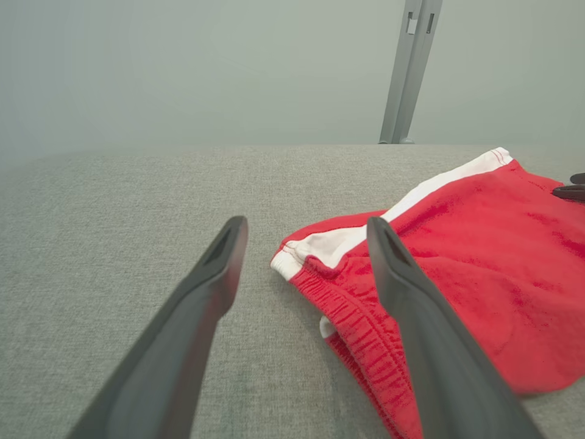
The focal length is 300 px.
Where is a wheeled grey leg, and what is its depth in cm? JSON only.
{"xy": [403, 107], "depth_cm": 64.2}
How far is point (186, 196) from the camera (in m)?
0.261
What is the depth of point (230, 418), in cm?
13.5
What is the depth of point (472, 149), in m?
0.357
